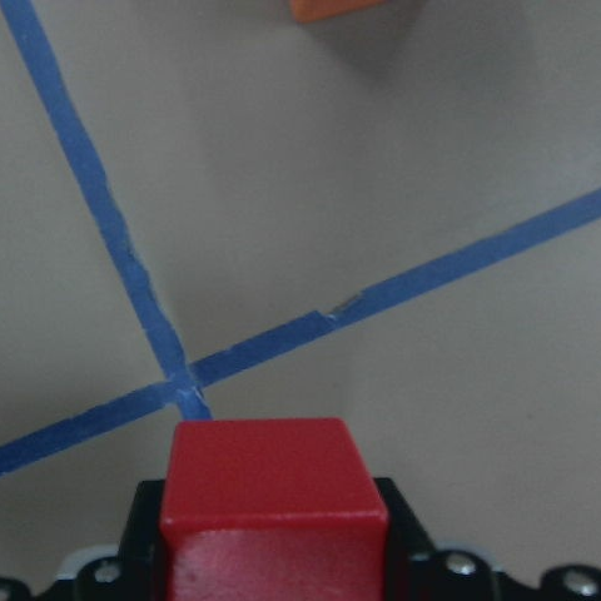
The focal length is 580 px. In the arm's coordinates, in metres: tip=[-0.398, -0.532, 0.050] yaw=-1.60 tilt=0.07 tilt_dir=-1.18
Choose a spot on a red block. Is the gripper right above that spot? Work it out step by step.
Red block: pixel (271, 501)
Spot straight below the gripper: (263, 511)
Offset right in the picture ≈ -0.001 m
Offset up in the picture ≈ 0.014 m
Picture right, in the arm's axes = (cos(yaw), sin(yaw)) = (cos(-1.60), sin(-1.60)) = (-0.029, -1.000)
Picture up, in the arm's axes = (-sin(yaw), cos(yaw)) = (1.000, -0.029)
Move = offset right × picture right + offset up × picture up = -0.001 × (-0.029, -1.000) + 0.014 × (1.000, -0.029) = (0.014, 0.001) m
Goal = tip + move = (-0.398, -0.532) + (0.014, 0.001) = (-0.384, -0.531) m
Distance to move = √(0.014² + 0.001²) = 0.014 m
Lined up (within 0.02 m)? 0.014 < 0.02, so yes
